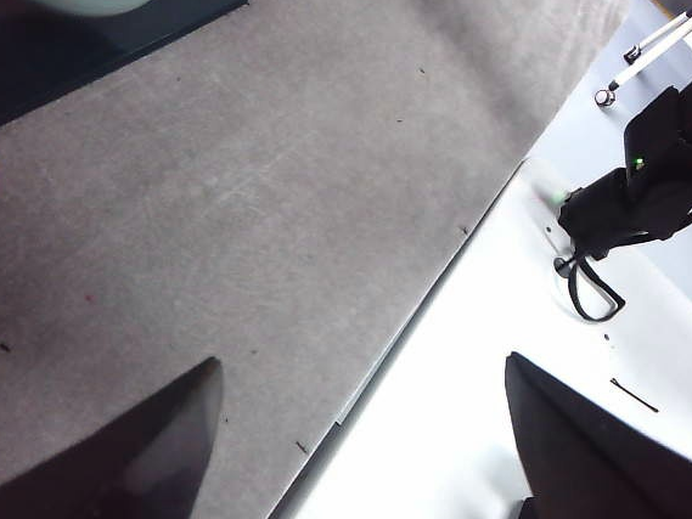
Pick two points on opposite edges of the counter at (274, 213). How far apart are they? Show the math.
Physical span ≈ 25.3 cm
Edges: (94, 84), (412, 311)
Apparent span = √((412 - 94)² + (311 - 84)²) = 391 px
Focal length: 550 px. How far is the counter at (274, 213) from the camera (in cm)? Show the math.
Distance = focal length · physical span / apparent span = 550 · 25.3 / 391 = 35.6 cm
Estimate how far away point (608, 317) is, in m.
0.50
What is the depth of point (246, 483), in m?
0.29
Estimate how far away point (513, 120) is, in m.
0.56
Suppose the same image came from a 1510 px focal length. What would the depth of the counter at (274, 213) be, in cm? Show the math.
Distance = focal length · physical span / apparent span = 1510 · 25.3 / 391 = 97.7 cm
